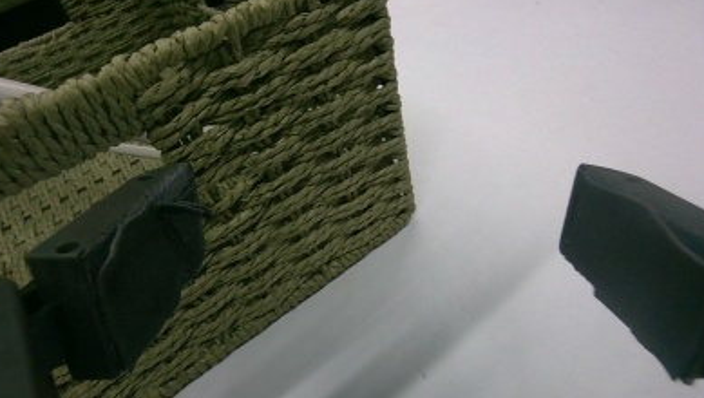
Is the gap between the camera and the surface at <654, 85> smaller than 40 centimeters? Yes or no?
Yes.
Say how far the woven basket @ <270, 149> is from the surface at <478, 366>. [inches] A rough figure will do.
4 inches.
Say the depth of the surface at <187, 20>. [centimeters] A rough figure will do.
36 centimeters.
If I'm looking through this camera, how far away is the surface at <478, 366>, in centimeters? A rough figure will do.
15 centimeters.
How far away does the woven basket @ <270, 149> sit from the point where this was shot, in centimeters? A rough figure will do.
13 centimeters.
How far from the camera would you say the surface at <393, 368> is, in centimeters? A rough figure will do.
15 centimeters.
